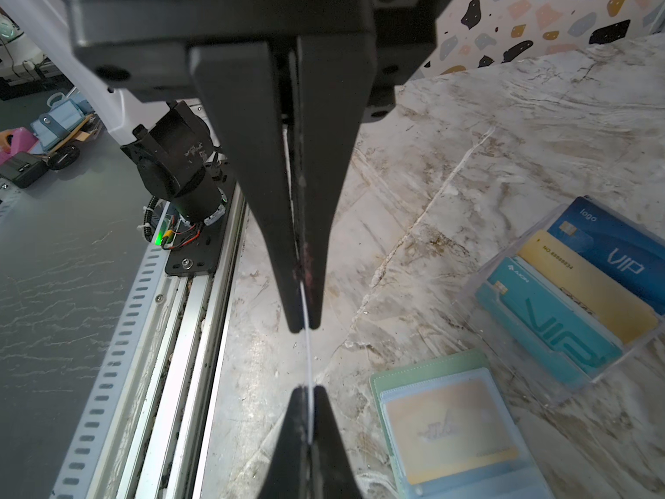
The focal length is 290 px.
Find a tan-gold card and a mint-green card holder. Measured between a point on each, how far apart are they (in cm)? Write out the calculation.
Tan-gold card: pixel (451, 428), depth ≈ 23.3 cm
Mint-green card holder: pixel (383, 378), depth ≈ 26.6 cm
Gap in the image plane ≈ 5.1 cm
Depth gap = 26.6 - 23.3 = 3.3 cm
Distance = √(gap in the image plane² + depth gap²) = √(5.1² + 3.3²) = 6.1 cm
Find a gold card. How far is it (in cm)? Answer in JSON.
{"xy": [589, 284], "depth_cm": 23.1}
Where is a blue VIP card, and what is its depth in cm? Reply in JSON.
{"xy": [629, 252], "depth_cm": 22.8}
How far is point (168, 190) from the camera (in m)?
0.341
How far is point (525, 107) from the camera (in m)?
0.429
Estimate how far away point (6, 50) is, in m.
0.907
